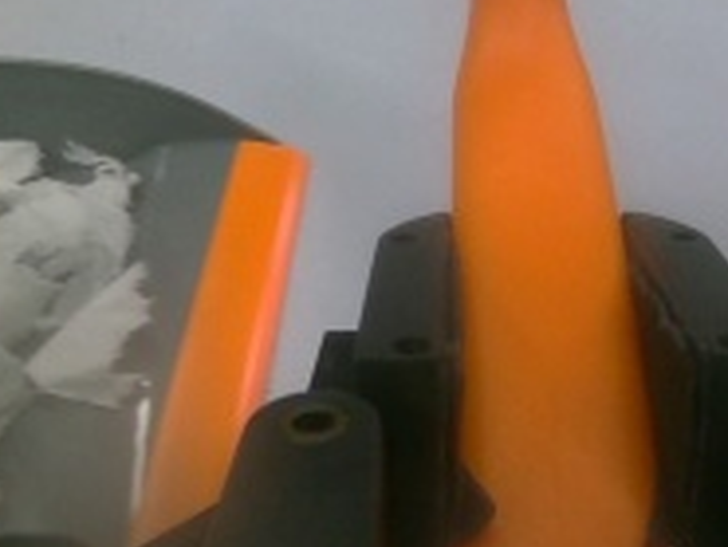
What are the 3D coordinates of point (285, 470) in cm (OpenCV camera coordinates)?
(-0.6, 1.5, 6.7)

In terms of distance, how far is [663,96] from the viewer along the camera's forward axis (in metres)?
0.217

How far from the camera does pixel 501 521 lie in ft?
0.265

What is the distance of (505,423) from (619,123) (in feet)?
0.478

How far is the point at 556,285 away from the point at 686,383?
0.024 meters

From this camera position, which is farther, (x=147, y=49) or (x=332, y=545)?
(x=147, y=49)

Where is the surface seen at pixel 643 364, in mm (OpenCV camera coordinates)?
(30, 10, 89)

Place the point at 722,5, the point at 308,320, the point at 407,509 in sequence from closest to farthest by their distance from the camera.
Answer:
the point at 407,509 → the point at 308,320 → the point at 722,5

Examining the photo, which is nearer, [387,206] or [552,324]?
[552,324]

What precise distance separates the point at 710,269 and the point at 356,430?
0.146 feet

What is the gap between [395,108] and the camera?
0.223 m

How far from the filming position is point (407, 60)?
23.4 cm

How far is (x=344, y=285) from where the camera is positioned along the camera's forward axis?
0.189 metres

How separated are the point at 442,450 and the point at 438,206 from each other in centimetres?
12.6

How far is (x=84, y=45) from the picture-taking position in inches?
9.83

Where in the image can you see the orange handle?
[533,159]

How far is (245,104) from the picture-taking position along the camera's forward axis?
0.752 feet

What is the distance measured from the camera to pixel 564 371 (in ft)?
0.293
